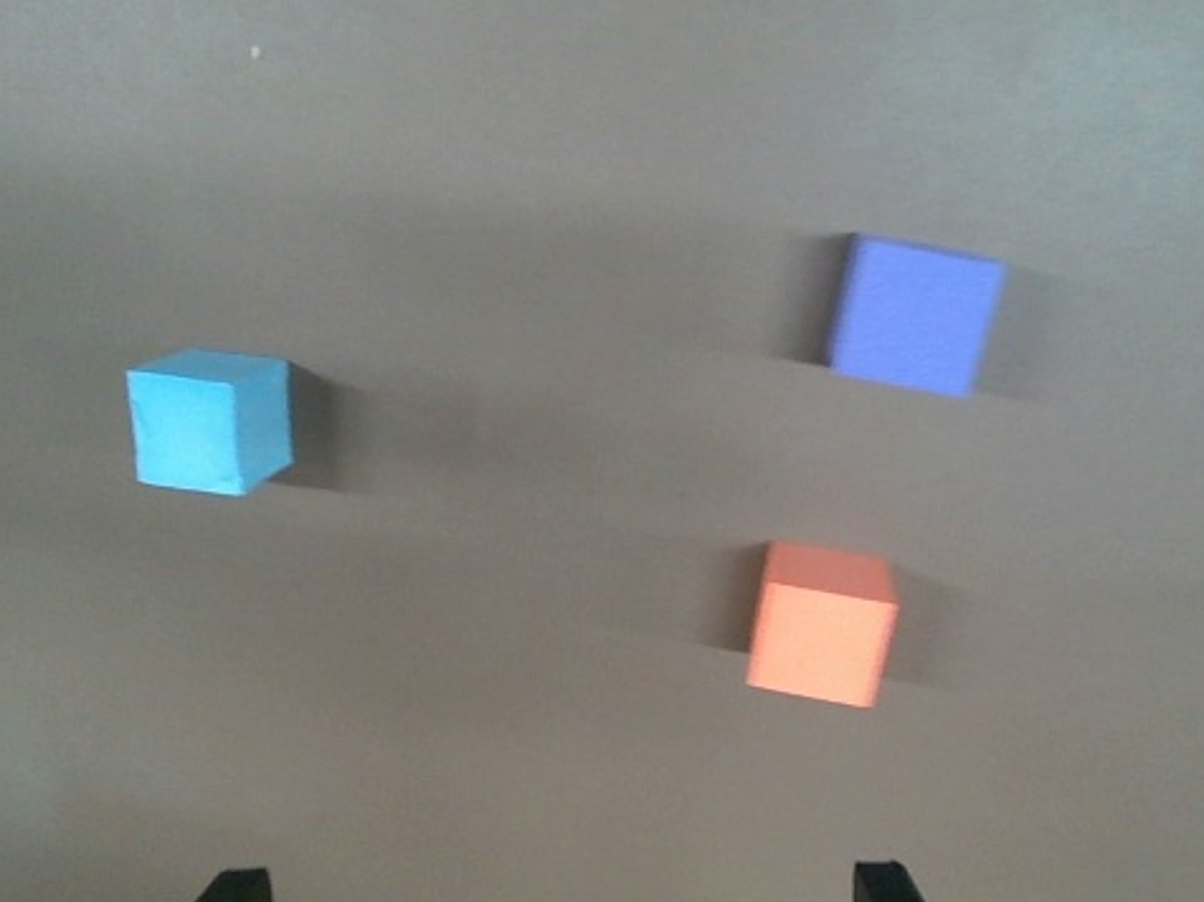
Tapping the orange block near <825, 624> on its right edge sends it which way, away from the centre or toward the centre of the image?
toward the centre
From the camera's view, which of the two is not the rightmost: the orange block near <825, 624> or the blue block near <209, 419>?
the blue block
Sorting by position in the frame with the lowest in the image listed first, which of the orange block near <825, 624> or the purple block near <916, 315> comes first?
the orange block
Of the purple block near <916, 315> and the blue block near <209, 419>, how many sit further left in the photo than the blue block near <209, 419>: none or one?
none
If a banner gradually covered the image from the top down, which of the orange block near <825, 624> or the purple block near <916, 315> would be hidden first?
the purple block
